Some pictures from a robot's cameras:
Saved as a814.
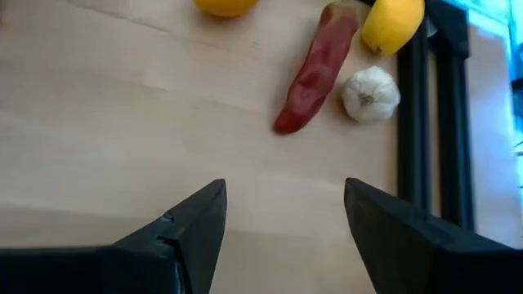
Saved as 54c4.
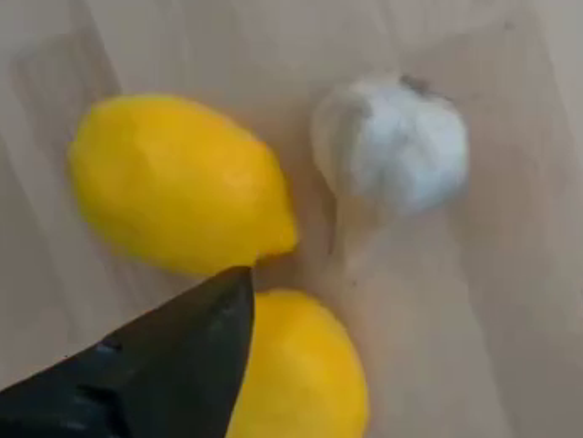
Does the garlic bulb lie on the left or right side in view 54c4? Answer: Right
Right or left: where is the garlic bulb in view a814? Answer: Right
